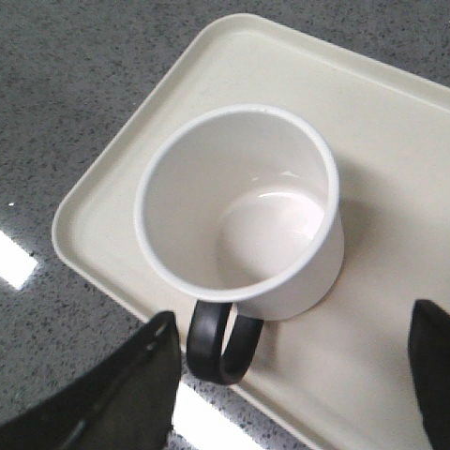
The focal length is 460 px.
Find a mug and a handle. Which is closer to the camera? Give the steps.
Mug: pixel (238, 222), depth ≈ 29.7 cm
Handle: pixel (215, 366), depth ≈ 19.9 cm
Depths: 19.9 < 29.7
Closer: handle
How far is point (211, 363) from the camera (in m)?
0.197
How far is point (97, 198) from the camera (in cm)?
32.1
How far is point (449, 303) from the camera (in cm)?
25.5
